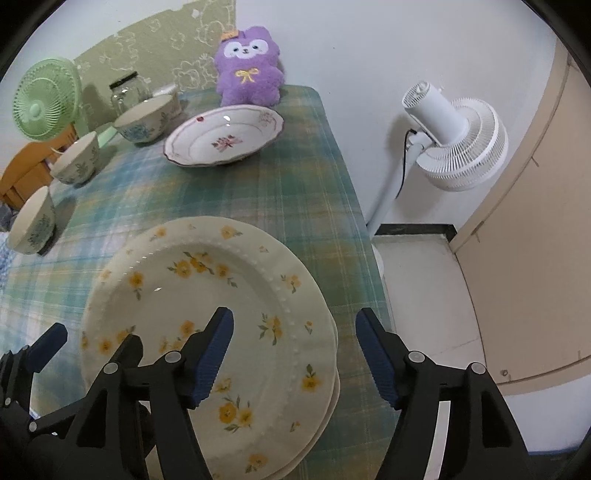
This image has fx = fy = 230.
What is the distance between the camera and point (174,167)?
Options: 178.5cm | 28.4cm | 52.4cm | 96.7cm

28.4cm

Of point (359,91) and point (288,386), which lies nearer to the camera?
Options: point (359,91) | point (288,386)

point (288,386)

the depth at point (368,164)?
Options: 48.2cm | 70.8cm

70.8cm

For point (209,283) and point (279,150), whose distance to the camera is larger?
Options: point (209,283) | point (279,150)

point (279,150)

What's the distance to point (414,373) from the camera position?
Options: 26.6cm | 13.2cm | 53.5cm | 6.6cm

6.6cm

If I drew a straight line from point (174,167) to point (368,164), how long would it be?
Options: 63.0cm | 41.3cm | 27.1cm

63.0cm

